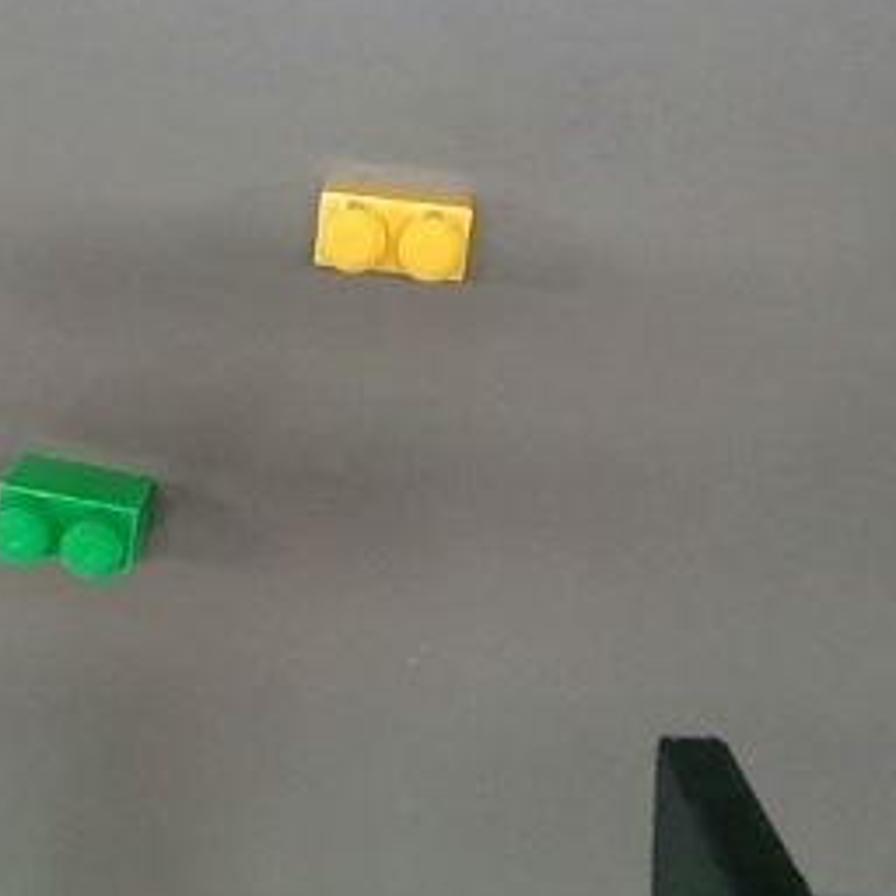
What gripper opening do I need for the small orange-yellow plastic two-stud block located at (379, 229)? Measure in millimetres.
The small orange-yellow plastic two-stud block located at (379, 229): about 35mm.

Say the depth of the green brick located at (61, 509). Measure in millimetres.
595mm from the camera.

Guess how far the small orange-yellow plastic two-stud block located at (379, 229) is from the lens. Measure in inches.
The small orange-yellow plastic two-stud block located at (379, 229) sits about 21.9in away.

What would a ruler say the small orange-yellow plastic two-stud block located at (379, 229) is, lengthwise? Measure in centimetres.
Somewhere around 6.0cm.

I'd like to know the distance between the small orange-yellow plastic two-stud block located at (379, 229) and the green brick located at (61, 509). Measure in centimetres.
It comes to 18.9cm.

